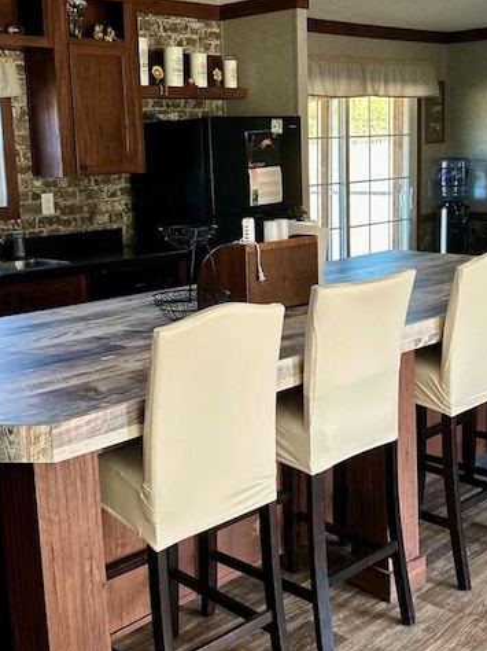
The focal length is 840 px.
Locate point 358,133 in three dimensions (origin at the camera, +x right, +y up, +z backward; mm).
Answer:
(986, 1640, -7134)

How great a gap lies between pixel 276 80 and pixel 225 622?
148 inches

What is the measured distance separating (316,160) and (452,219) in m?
1.55

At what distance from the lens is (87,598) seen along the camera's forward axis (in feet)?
6.69

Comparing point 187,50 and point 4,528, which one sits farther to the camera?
point 187,50

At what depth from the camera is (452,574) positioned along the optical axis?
10.2ft

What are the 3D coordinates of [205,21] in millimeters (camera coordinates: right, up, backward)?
(-264, 2091, -5674)

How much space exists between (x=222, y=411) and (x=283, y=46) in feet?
12.9

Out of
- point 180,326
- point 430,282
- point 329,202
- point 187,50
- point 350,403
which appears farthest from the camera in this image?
point 329,202

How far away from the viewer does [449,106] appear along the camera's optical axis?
785 centimetres

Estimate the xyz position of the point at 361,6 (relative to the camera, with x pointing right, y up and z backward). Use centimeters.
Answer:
(85, 230, -595)

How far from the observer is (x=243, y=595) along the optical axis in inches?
117

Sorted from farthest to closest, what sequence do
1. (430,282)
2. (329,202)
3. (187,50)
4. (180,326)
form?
(329,202)
(187,50)
(430,282)
(180,326)

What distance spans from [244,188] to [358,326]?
2.96 metres

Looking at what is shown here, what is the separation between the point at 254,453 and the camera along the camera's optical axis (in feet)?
7.26

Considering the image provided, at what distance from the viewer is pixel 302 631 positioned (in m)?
2.76

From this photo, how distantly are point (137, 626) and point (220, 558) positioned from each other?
0.38 metres

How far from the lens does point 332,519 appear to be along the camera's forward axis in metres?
3.23

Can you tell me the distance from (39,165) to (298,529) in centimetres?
281

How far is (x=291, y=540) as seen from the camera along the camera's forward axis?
121 inches

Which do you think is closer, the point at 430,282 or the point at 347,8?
the point at 430,282

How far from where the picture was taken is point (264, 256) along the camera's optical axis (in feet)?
8.90

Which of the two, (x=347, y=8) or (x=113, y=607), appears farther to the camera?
(x=347, y=8)
